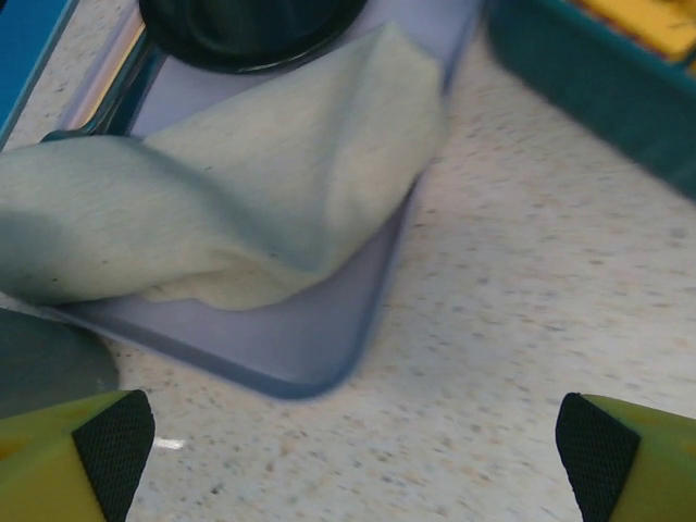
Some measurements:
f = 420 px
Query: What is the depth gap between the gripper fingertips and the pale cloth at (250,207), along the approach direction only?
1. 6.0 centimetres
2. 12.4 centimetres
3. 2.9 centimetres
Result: 2
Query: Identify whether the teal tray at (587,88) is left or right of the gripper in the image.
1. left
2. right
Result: 2
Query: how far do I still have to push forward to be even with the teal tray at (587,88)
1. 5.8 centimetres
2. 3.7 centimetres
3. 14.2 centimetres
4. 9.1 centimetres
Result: 3
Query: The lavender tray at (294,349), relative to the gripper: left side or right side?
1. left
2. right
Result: 1
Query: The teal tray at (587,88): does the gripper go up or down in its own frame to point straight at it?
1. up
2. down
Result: 1
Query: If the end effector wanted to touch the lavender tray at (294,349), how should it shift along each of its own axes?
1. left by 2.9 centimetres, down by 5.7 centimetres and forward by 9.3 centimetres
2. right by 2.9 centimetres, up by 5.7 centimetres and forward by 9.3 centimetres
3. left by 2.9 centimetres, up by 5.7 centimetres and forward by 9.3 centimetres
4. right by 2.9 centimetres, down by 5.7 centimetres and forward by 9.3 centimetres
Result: 1
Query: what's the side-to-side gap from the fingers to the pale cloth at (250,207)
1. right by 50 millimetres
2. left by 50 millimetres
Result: 2
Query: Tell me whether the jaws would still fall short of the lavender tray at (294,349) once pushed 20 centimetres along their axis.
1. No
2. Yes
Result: 1
